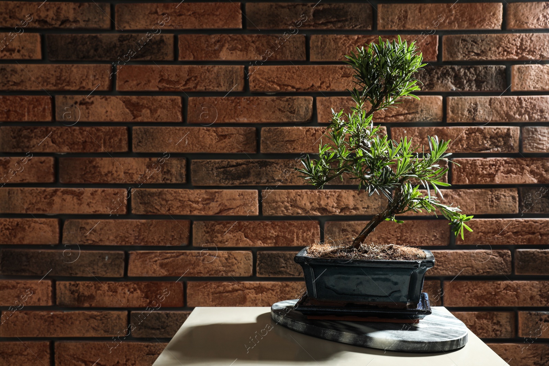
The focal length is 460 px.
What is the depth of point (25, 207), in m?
0.906
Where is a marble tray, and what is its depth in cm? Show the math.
Pixel: (379, 332)
Opposite edges: (270, 316), (466, 337)
Apparent size = sqrt((466 - 270)**2 + (337 - 316)**2) = 197 px
Real size ~ 26.9 cm
Distance = focal length * real size / apparent size = 460 * 26.9 / 197 = 62.8 cm
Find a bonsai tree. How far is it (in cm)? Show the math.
Pixel: (378, 150)
Opposite edges: (364, 47), (400, 222)
Apparent size = sqrt((400 - 364)**2 + (222 - 47)**2) = 179 px
Real size ~ 26.0 cm
Distance = focal length * real size / apparent size = 460 * 26.0 / 179 = 66.8 cm
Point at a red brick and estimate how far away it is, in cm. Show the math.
Pixel: (354, 41)
Opposite edges: (310, 46), (437, 43)
Apparent size = sqrt((437 - 310)**2 + (46 - 43)**2) = 127 px
Real size ~ 24.7 cm
Distance = focal length * real size / apparent size = 460 * 24.7 / 127 = 89.5 cm
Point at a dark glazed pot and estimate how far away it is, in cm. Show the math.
Pixel: (365, 280)
Opposite edges: (304, 276), (422, 283)
Apparent size = sqrt((422 - 304)**2 + (283 - 276)**2) = 118 px
Real size ~ 16.4 cm
Distance = focal length * real size / apparent size = 460 * 16.4 / 118 = 63.9 cm
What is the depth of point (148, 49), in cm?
90.0
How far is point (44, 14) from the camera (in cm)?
90.0
